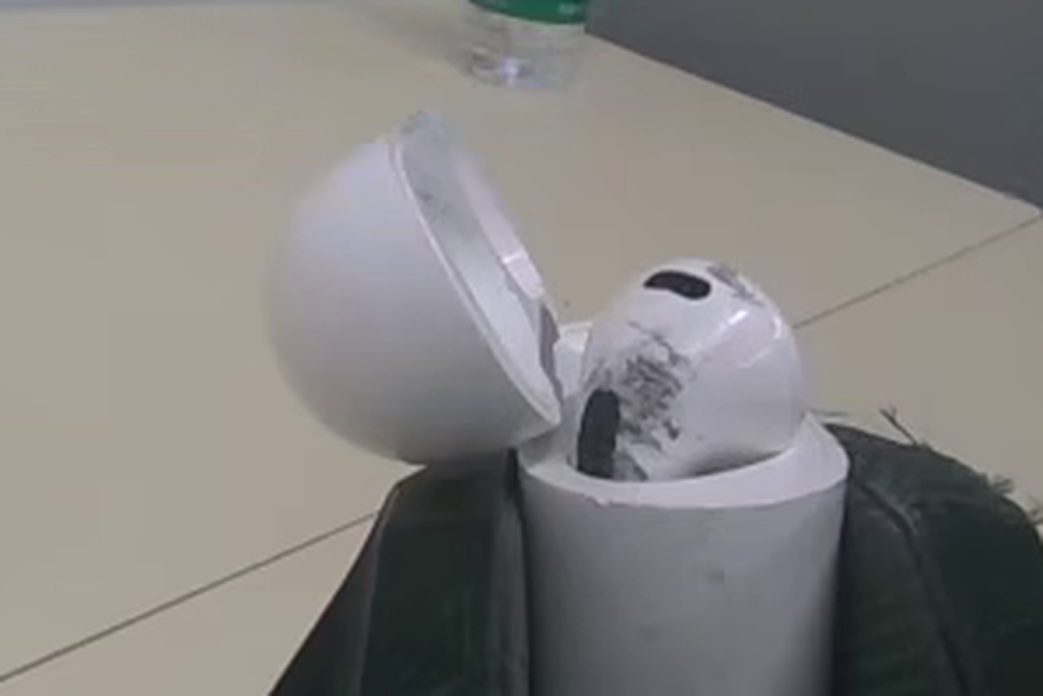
<question>Planning a pinch grasp: is the white earbud at (691, 368) narrower than the 3 centimeters finger gap? (Y/N)</question>
<answer>Y</answer>
